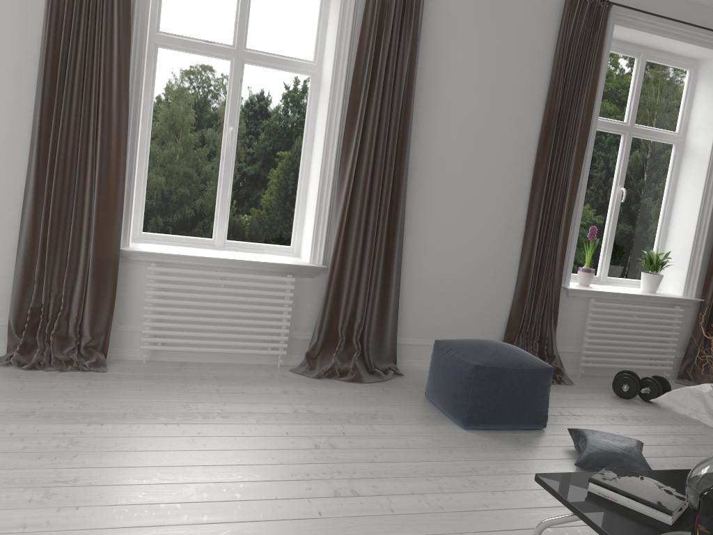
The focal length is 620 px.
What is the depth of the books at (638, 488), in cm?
201.6
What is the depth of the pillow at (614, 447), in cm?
308.0
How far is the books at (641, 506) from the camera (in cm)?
201.4
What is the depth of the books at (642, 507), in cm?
201.2
